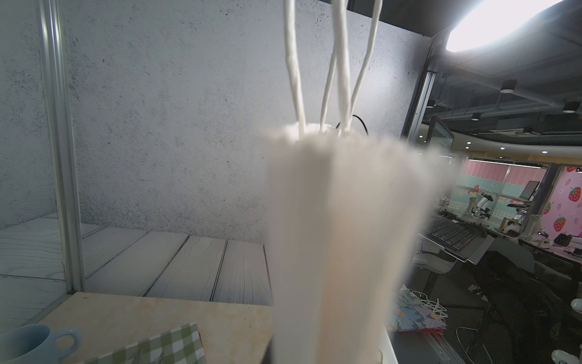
Tell me the distance from the camera to the surface at (x=167, y=289). Measure in cm.
=> 70.4 centimetres
depth from camera for the surface at (x=206, y=277)
Measure in cm.
=> 72.5 centimetres
How far from the camera would you say the surface at (x=232, y=89) is? Measure in cm.
=> 59.3 centimetres
With the surface at (x=207, y=199) as zero, what's the depth of the surface at (x=508, y=329)? Measure in cm.
=> 50.3 centimetres
Distance of the surface at (x=135, y=43) relative to the surface at (x=508, y=329)? Measure in cm.
=> 208.0 centimetres
Checking: how far is the surface at (x=202, y=202) from my camera right now? Measure in cm.
=> 66.5 centimetres
What's the distance to the surface at (x=135, y=43) from the camera position? Measure in cm.
=> 53.0 centimetres
